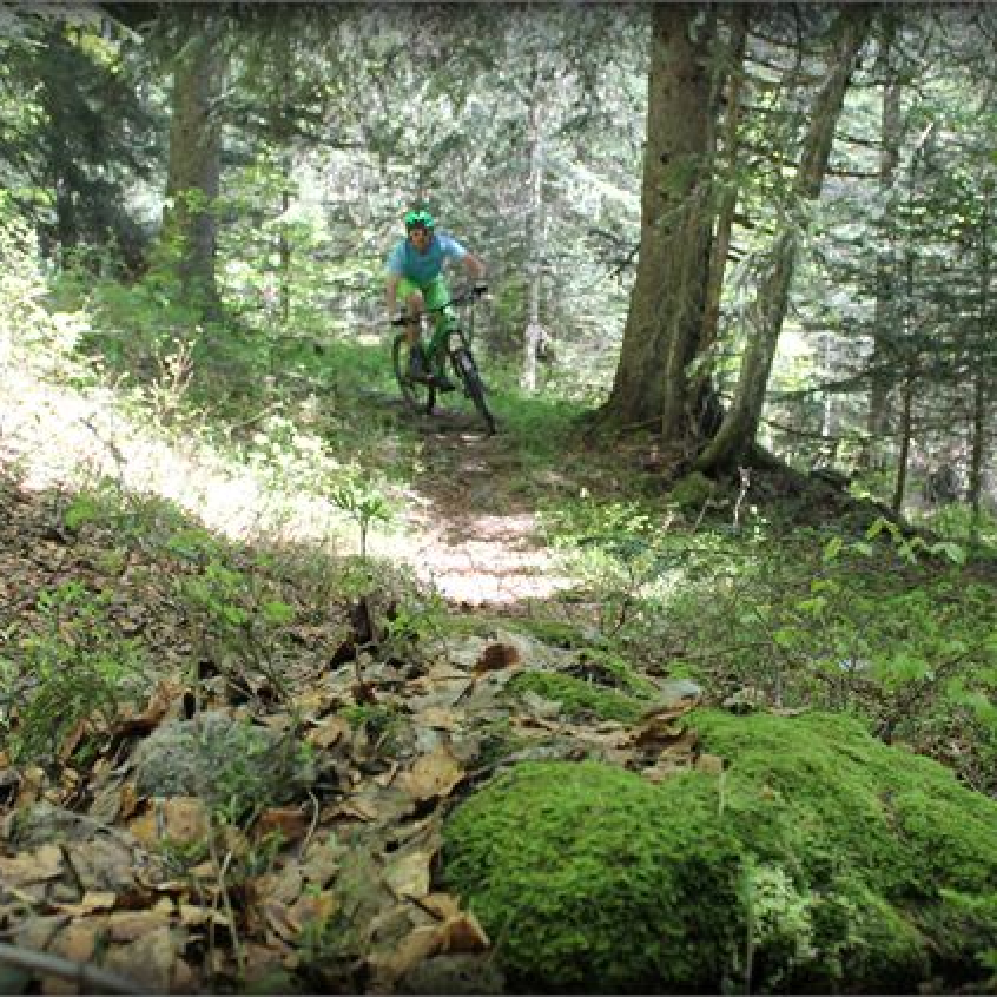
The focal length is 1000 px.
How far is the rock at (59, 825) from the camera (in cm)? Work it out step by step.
Opposite edges: (5, 838), (112, 829)
Actual size: about 26.3 cm
Size in pixels = sqrt((112 - 5)^2 + (838 - 829)^2) = 107 px
Depth = focal length * actual size / size in pixels = 1000 * 26.3 / 107 = 245.8 cm
